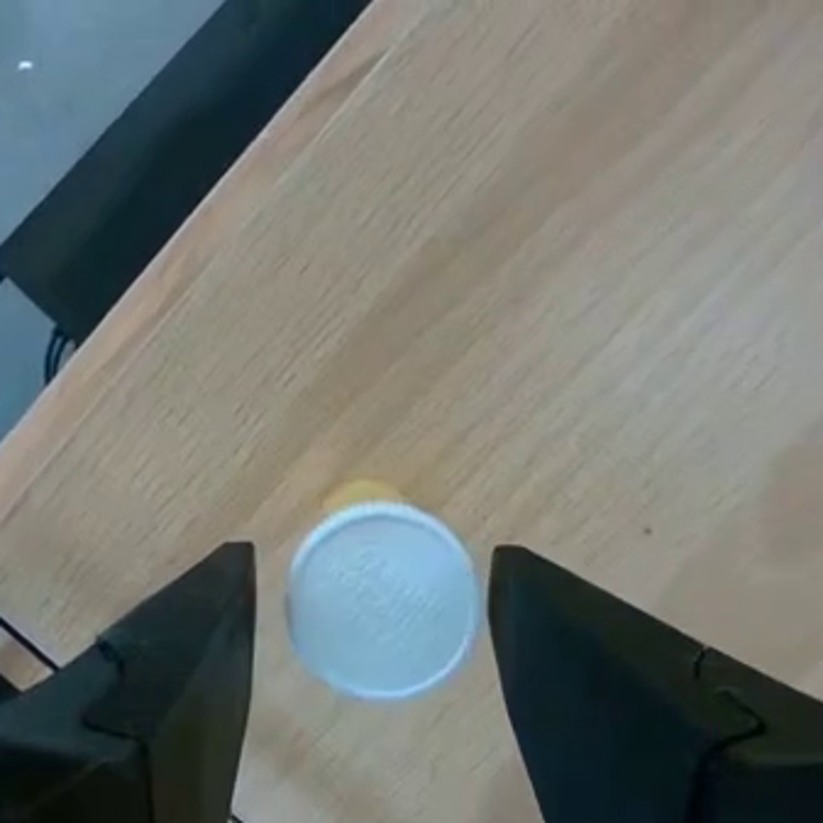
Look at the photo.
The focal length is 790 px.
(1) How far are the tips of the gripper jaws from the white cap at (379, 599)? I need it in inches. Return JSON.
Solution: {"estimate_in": 0.2}
